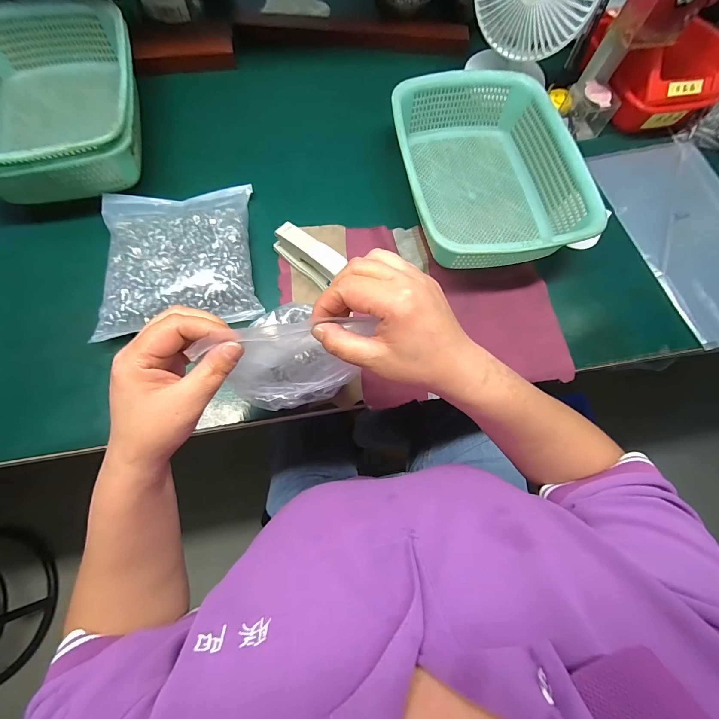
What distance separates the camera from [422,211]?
0.40 m

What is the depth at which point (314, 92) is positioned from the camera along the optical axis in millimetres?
606

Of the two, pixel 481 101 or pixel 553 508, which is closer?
pixel 553 508

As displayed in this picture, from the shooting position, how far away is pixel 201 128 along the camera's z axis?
20.94 inches

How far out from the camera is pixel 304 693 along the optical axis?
0.17m

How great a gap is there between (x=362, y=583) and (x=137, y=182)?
1.801ft

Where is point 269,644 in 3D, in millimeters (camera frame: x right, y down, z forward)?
(-52, 164, 196)

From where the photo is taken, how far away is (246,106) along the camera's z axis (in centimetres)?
56.6

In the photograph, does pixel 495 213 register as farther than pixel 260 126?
No

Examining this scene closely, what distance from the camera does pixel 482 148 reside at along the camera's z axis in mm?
533

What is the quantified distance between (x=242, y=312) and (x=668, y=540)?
0.42 meters

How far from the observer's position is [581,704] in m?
0.14

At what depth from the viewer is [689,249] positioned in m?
0.49

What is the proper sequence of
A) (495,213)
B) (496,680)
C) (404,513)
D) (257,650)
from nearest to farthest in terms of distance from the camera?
(496,680), (257,650), (404,513), (495,213)

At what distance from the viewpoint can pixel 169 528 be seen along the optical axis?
0.894 feet

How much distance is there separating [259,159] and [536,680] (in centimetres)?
62.5

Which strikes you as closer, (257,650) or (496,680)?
(496,680)

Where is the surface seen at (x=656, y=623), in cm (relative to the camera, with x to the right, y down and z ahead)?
(15.1, 13.4, 17.4)

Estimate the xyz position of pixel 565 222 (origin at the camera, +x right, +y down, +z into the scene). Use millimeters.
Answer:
(273, -182, 453)

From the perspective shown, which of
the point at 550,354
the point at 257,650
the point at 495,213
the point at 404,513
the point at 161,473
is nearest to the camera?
the point at 257,650

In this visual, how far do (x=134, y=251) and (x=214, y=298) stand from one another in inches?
4.41

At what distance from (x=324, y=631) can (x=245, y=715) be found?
0.165 ft

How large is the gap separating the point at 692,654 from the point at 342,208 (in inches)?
20.50
